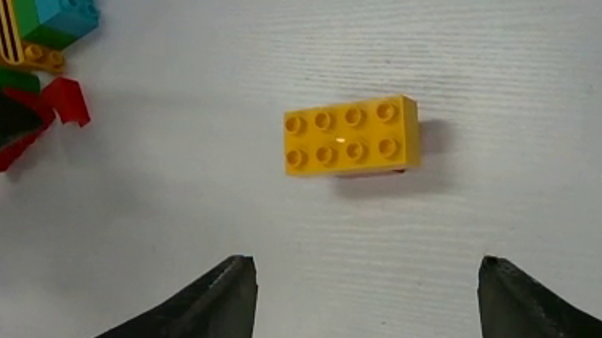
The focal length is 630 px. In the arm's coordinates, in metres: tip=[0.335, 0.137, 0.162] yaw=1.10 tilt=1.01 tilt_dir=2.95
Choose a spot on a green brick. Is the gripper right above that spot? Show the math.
Green brick: at (2, 79)
Going straight down, the gripper lands at: (510, 256)
Offset right in the image: about -0.317 m
Offset up in the image: about 0.114 m
Image right, in the arm's axes = (cos(yaw), sin(yaw)) = (cos(1.10), sin(1.10)) = (0.454, 0.891)
Image up, in the arm's axes = (-sin(yaw), cos(yaw)) = (-0.891, 0.454)
Move = offset right * image right + offset up * image up = -0.317 * (0.454, 0.891) + 0.114 * (-0.891, 0.454) = (-0.245, -0.231) m
Target = tip + move = (0.335, 0.137) + (-0.245, -0.231) = (0.090, -0.094) m
Length of the move = sqrt((-0.245)^2 + (-0.231)^2) = 0.337 m
Lined up (within 0.02 m)? 0.337 >= 0.02, so no
